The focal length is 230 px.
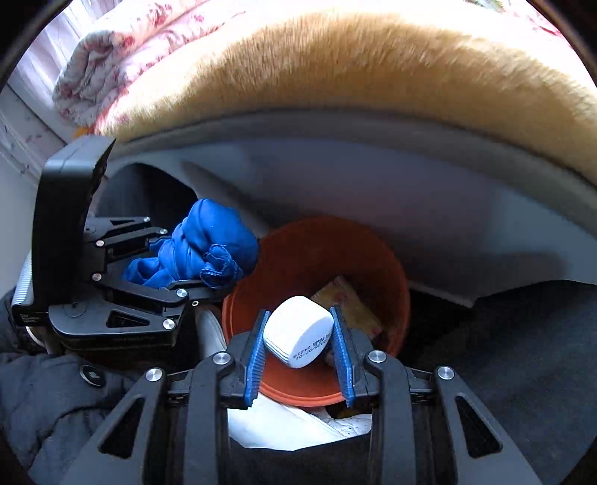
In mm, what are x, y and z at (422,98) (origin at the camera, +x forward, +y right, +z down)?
(69, 51, -68)

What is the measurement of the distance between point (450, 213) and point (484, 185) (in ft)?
0.167

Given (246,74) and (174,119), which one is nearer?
(246,74)

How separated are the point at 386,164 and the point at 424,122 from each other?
6.3cm

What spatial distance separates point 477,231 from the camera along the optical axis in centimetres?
15.6

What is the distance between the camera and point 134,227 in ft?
0.536

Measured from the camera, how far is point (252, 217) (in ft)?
1.369

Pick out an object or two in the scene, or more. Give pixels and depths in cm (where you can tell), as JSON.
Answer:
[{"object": "bin", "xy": [317, 257]}, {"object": "rolled quilt", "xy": [112, 67]}, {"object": "cap", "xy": [299, 332], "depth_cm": 9.1}, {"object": "bed", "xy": [373, 71], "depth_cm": 6.9}, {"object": "wrapper", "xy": [351, 306]}]

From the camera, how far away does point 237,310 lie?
0.972 ft

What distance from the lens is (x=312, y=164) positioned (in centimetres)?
19.1

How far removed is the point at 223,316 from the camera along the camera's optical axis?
283 mm

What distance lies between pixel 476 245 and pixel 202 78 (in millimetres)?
271

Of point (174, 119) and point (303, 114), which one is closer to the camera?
point (303, 114)

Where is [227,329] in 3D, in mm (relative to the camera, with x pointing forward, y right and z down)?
(276, -95, 91)

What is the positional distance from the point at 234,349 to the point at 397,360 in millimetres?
64

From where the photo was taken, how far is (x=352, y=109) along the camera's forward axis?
0.096 meters

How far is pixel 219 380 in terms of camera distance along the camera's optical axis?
0.069m

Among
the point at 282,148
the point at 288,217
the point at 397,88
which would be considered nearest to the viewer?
the point at 397,88
